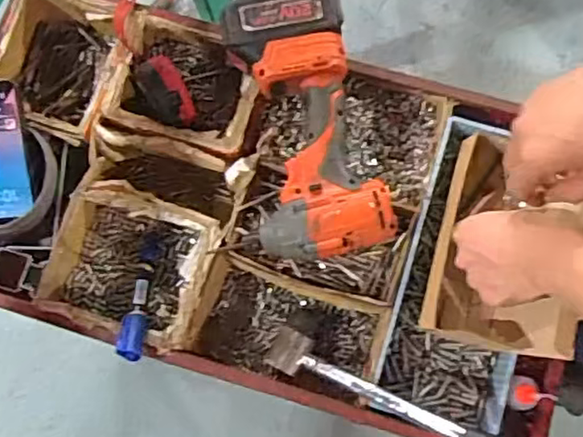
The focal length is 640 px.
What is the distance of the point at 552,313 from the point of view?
574 mm

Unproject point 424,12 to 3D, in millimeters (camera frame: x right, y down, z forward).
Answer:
(292, -455, 1398)

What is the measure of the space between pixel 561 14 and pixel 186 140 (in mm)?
1071

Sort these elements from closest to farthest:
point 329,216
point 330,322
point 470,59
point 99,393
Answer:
1. point 329,216
2. point 330,322
3. point 99,393
4. point 470,59

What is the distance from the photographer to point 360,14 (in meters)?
1.396

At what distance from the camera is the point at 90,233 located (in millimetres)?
671

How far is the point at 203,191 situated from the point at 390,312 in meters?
0.238

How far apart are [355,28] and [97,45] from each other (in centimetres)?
77.0

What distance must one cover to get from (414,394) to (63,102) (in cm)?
48.8

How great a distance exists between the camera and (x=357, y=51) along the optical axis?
138.9 cm

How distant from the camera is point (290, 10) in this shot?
59.3cm

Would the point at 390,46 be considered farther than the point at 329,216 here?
Yes

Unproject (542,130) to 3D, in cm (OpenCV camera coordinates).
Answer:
(18.8, -6.6, 47.4)

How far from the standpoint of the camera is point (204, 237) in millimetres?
626

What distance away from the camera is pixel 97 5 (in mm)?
692

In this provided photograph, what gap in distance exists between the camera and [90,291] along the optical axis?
0.658 metres

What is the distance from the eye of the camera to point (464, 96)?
645mm

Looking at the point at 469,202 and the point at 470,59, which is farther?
the point at 470,59

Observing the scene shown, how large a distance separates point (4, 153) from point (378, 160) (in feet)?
1.247

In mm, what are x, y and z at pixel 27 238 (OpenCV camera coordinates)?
(-282, 21, 690)

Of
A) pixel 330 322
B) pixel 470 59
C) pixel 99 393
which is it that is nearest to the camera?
pixel 330 322

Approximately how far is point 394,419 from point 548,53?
3.521 ft
